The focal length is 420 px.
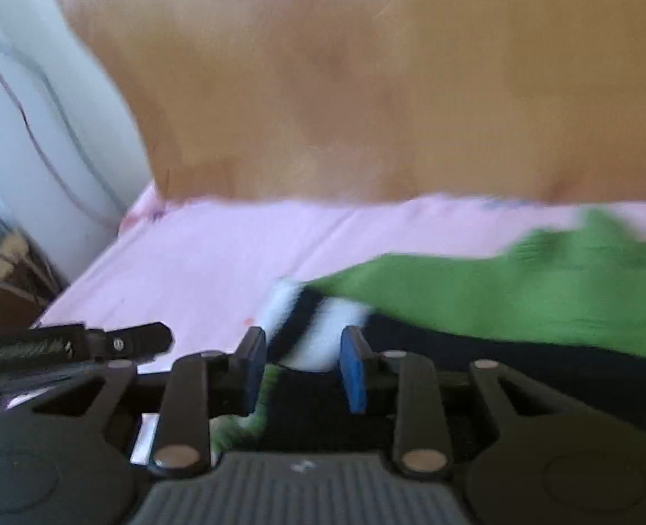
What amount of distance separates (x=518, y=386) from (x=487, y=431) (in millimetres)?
16

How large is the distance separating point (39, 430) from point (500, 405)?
0.085m

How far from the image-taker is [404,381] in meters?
0.087

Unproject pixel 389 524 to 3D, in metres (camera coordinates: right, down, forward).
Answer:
(0.009, 0.034, 0.046)

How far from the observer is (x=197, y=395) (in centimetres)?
7.8

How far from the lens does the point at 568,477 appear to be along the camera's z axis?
51mm

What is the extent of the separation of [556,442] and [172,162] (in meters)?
0.343

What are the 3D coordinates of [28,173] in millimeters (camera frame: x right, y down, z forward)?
(-409, -125, 476)

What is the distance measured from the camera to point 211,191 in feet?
1.094

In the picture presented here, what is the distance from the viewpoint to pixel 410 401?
79 millimetres

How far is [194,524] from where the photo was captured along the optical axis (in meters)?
0.045

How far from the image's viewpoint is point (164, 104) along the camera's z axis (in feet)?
0.951

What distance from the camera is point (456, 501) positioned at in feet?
0.165

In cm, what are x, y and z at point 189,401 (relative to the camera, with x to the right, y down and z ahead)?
(-2.5, 2.7, 7.5)

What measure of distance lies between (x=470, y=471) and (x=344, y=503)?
0.020 meters

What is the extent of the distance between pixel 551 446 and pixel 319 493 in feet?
0.127

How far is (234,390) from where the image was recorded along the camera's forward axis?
9.2 centimetres
